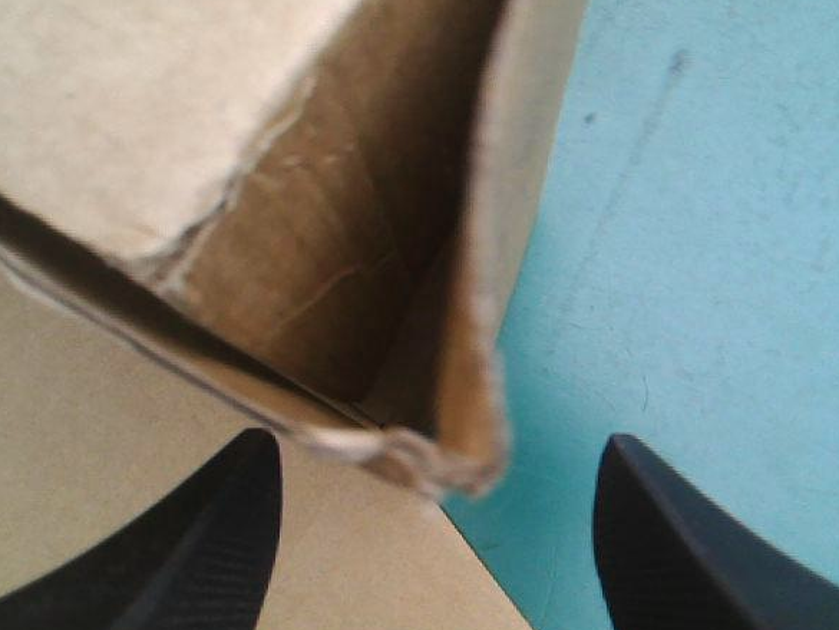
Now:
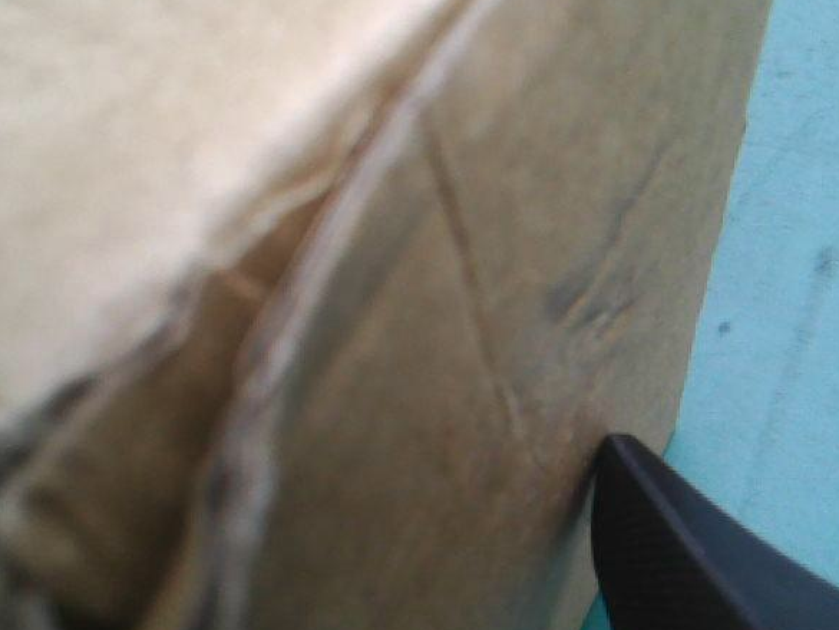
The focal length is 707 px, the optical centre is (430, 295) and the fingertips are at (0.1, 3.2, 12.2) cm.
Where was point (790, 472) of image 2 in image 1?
[623, 237]
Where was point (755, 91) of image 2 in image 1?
out of view
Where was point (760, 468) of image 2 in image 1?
[601, 234]
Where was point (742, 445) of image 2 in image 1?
[589, 216]
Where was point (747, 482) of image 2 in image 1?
[589, 244]
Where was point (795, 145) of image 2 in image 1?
out of view
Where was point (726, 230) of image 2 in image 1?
[601, 29]
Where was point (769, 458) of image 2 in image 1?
[608, 226]
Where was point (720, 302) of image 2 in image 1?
[590, 95]
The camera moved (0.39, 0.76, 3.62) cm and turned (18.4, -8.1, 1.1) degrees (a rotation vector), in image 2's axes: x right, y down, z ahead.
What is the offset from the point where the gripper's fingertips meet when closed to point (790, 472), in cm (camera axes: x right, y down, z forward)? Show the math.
Same point in image 1: (623, 237)
Lens distortion: small
Corrected for the turn = (623, 237) rotated by (-18.4, 8.1, -1.1) degrees = (744, 466)
Parallax in x = 744 - 790 = -46 px
Pixels from centre = 744 - 430 = 314 px
Depth = (focal length * move right - pixels from centre * move ahead) / parallax = (707 * 0.39 - 314 * 3.62) / (-46) = (275.73 - 1136.68) / (-46) = -860.95 / (-46) = 18.7 cm
Right of the camera = (x - centre x) * depth / focal length = (790 - 430) * 18.7 / 707 = 9.5 cm
Down from the camera = (y - centre y) * depth / focal length = (472 - 295) * 18.7 / 707 = 4.7 cm
From the fingertips = (right, down, depth) - fingertips = (9.5, 4.7, 18.7) - (0.1, 3.2, 12.2) = (9.4, 1.5, 6.5) cm
Is that point where the fingertips would close? no
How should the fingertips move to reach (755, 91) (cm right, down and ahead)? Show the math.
Same point in image 1: out of view, so can't triangulate
Depth ≈ 25.1 cm
Right of the camera = (x - centre x) * depth / focal length = (755 - 430) * 25.1 / 707 = 11.5 cm
Down from the camera = (y - centre y) * depth / focal length = (91 - 295) * 25.1 / 707 = -7.2 cm
From the fingertips = (right, down, depth) - fingertips = (11.5, -7.2, 25.1) - (0.1, 3.2, 12.2) = (11.4, -10.4, 12.9) cm
Is that point where the fingertips would close? no
